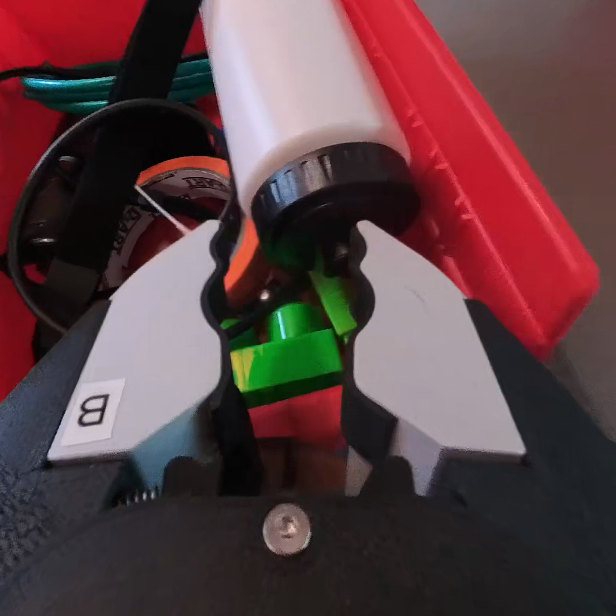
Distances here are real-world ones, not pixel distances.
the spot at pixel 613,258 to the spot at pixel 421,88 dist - 14.4 centimeters
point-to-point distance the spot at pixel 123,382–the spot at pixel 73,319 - 11.5 centimeters
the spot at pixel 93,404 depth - 7.0 centimeters
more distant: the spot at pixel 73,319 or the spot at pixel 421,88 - the spot at pixel 73,319
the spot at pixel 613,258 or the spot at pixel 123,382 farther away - the spot at pixel 613,258
